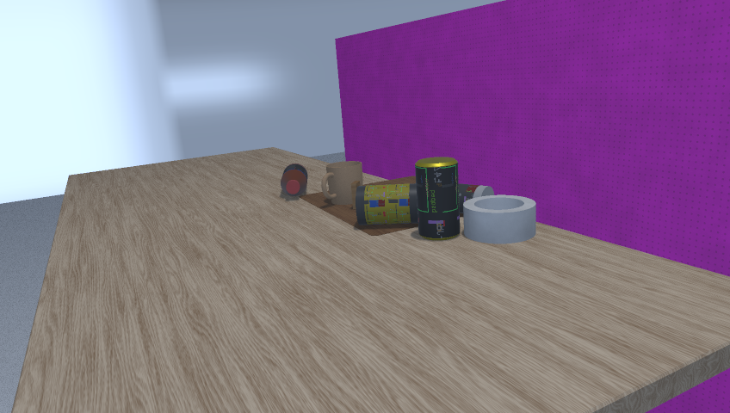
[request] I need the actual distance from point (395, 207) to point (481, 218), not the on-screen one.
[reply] 160 millimeters.
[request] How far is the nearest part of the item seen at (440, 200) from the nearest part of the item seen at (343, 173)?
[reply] 251 millimeters.
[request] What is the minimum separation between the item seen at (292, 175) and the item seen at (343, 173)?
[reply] 74 millimeters.
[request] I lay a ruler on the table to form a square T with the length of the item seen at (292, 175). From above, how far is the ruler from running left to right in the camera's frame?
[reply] 4°.
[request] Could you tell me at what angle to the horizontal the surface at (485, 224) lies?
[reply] 90°.
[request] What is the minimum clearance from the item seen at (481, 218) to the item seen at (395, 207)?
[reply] 43 millimeters.
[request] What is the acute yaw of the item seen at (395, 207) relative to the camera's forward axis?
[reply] 81°.
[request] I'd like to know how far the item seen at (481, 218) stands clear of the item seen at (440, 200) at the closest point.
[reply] 6 millimeters.
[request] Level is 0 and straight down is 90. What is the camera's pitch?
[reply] 14°.
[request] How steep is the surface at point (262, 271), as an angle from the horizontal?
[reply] 0°.
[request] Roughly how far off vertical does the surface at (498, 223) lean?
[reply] 0°.
